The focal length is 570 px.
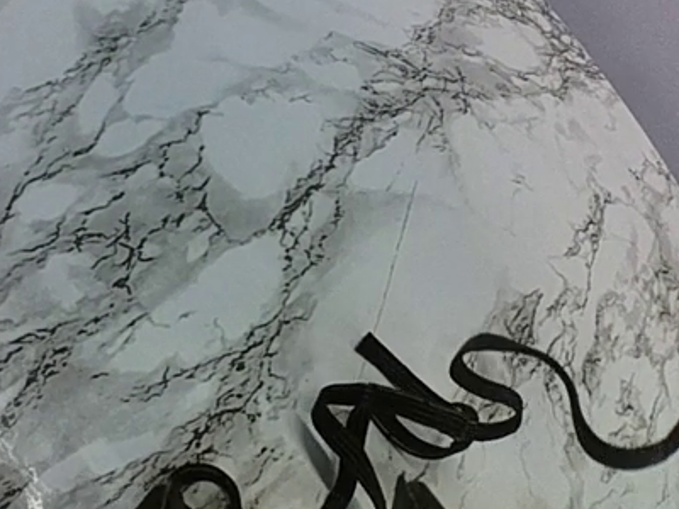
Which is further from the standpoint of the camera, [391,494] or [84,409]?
[391,494]

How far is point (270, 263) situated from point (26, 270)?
0.269ft

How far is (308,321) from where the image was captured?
0.196 meters

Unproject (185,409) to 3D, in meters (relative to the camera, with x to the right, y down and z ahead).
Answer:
(-0.044, 0.046, 0.160)

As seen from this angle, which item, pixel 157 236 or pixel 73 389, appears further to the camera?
pixel 157 236

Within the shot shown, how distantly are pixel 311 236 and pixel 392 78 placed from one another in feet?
0.375

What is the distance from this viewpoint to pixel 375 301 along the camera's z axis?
215 mm

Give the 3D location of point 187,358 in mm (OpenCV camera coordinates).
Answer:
(-45, 32, 166)

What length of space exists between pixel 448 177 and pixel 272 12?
0.115 metres

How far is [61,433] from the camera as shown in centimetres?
13.7

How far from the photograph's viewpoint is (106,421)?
0.145 meters

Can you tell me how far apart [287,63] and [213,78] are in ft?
0.134

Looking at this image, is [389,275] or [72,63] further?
[389,275]

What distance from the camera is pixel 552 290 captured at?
11.11 inches

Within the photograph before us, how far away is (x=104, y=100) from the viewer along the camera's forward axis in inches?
7.26

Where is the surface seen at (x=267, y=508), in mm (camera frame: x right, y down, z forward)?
(-20, 77, 161)

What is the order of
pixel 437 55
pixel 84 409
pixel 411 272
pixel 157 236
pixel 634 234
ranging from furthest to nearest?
pixel 634 234 > pixel 437 55 > pixel 411 272 > pixel 157 236 > pixel 84 409

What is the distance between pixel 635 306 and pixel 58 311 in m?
0.322

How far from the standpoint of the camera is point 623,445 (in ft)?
0.882

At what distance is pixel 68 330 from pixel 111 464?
0.131 ft

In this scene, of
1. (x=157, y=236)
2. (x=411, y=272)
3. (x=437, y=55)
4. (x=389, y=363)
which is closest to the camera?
(x=157, y=236)

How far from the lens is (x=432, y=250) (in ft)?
0.800

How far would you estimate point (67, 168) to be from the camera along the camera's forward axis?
0.549 ft
